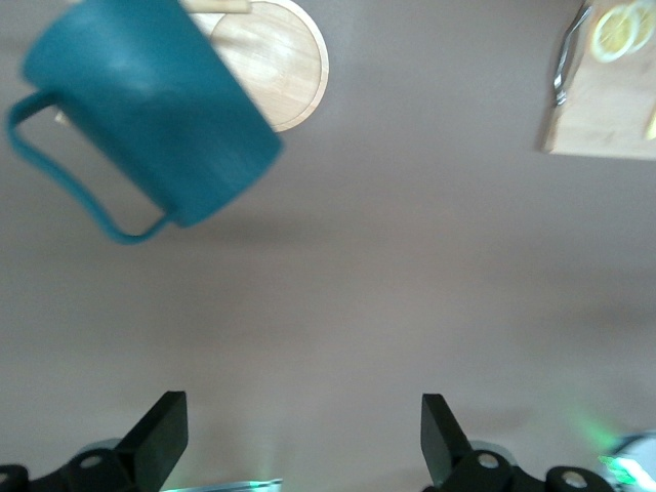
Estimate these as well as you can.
Query: Is the handle at pixel column 37, row 101 on the gripper's right or left side?
Result: Left.
Query: Estimate the vertical offset, in the gripper's own frame, from the end-effector axis to the handle at pixel column 37, row 101. I need it in centimetres.
Result: Up by 14.7 centimeters.
Query: Going 23 centimeters along the direction the fingers point: short of the handle at pixel column 37, row 101 still? Yes or no?
Result: No.
